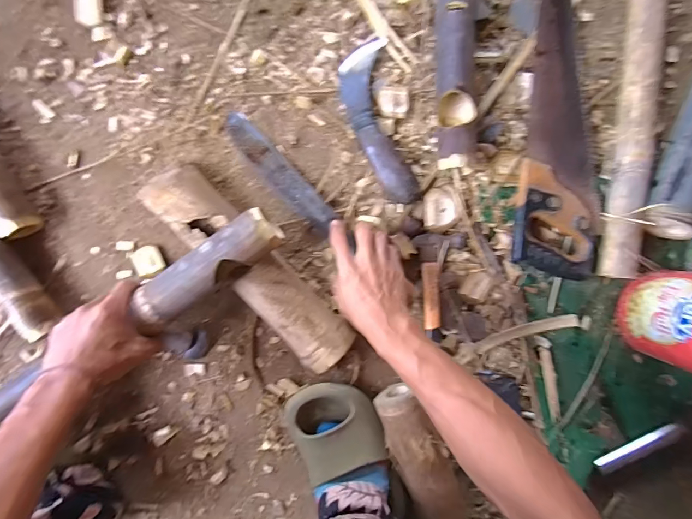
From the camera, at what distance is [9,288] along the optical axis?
1.596 ft

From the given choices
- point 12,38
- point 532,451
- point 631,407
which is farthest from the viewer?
point 631,407

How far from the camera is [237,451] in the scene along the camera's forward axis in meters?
0.55

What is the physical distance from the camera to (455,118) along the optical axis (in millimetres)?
512

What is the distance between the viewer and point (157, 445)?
54.2 cm

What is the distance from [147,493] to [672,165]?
2.737ft

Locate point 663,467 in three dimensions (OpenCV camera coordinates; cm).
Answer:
(47.8, 31.3, 57.3)

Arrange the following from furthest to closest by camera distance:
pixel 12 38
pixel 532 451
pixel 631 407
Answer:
pixel 631 407
pixel 12 38
pixel 532 451

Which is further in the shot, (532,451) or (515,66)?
(515,66)

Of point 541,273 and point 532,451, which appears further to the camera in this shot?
point 541,273

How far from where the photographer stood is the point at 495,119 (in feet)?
1.74

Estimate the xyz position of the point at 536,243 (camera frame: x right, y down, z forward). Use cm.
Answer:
(25.8, -2.2, 52.2)

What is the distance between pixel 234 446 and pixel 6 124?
1.666ft

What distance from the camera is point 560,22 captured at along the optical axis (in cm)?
53.6

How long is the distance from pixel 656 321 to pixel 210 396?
0.61 meters

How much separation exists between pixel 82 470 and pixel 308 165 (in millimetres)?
473

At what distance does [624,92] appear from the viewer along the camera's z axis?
0.53 metres

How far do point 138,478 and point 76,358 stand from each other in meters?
0.23

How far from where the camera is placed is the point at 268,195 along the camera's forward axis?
543 mm

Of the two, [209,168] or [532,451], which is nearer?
[532,451]

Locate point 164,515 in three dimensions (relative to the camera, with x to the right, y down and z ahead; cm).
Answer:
(-24.2, 34.3, 54.6)

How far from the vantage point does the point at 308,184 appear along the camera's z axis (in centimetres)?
54.3

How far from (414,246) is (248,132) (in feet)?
0.89
